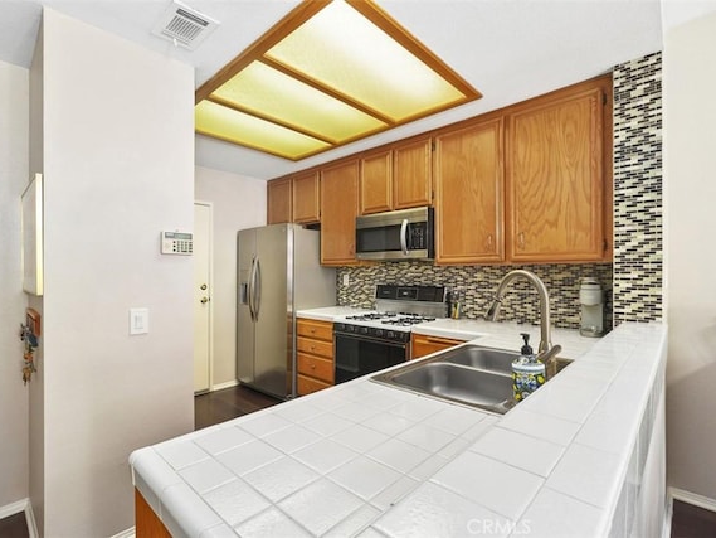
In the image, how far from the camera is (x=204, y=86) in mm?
2129

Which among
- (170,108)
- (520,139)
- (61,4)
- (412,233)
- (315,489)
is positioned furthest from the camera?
(412,233)

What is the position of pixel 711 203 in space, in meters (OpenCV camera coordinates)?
(1.94, -0.36, 2.03)

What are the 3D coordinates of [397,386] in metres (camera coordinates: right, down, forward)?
(0.13, 0.40, 1.21)

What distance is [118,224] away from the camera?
1.68 metres

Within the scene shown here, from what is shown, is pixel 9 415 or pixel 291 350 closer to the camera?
pixel 9 415

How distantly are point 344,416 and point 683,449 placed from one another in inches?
90.9

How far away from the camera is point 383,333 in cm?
273

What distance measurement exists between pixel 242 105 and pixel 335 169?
1.32m

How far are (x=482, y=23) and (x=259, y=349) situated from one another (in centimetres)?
328

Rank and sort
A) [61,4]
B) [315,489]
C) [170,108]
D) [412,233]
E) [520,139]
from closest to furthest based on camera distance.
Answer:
[315,489] < [61,4] < [170,108] < [520,139] < [412,233]

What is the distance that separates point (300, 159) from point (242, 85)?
141 centimetres

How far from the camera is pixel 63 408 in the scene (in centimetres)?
152

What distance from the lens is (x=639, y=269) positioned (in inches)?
76.7

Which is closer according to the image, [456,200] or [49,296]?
[49,296]

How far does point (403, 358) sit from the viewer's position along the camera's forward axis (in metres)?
2.61

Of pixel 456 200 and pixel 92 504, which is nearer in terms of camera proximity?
pixel 92 504

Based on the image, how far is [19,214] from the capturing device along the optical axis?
6.27 ft

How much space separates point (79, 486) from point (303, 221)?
2857 millimetres

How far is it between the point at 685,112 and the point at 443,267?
69.5 inches

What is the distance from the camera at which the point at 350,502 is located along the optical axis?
0.60 m

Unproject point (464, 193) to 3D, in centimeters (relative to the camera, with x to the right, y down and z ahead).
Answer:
(80, -57, 269)

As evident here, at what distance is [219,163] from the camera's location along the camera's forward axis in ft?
11.9
